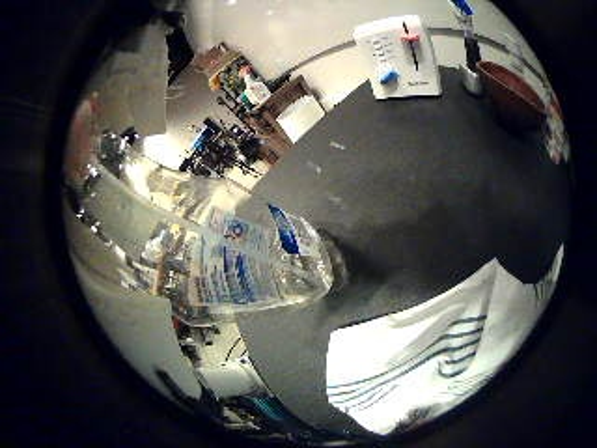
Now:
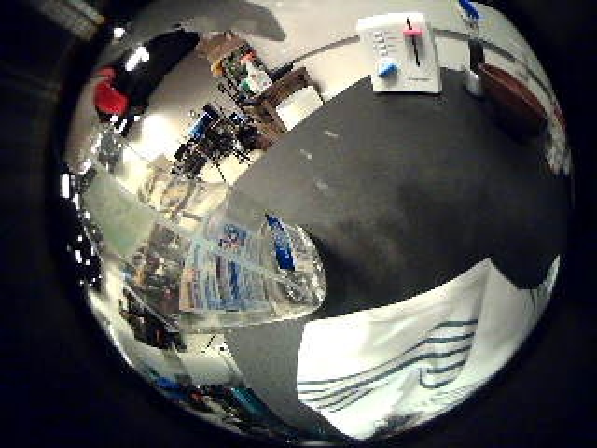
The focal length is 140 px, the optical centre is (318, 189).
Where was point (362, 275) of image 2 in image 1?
[379, 278]
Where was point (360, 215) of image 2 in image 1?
[373, 222]
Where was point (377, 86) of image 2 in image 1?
[378, 93]
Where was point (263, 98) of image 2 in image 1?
[263, 109]
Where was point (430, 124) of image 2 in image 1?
[431, 127]
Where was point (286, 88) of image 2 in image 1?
[285, 98]
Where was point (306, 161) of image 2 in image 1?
[315, 171]
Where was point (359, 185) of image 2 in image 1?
[368, 193]
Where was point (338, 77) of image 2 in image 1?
[337, 84]
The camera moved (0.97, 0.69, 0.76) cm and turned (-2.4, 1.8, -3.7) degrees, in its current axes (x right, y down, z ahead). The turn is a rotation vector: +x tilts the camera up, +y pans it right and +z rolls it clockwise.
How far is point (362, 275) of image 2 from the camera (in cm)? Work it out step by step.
In image 1: (379, 278)
Lens distortion: too large to triangulate
Depth ≈ 12.3 cm
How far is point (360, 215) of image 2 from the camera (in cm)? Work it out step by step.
In image 1: (373, 222)
Lens distortion: small
Corrected for the turn = (373, 222) rotated by (2.4, -1.8, 3.7) degrees = (366, 219)
Disparity in x = 366 - 360 = 6 px, too small to triangulate
Depth ≈ 16.0 cm
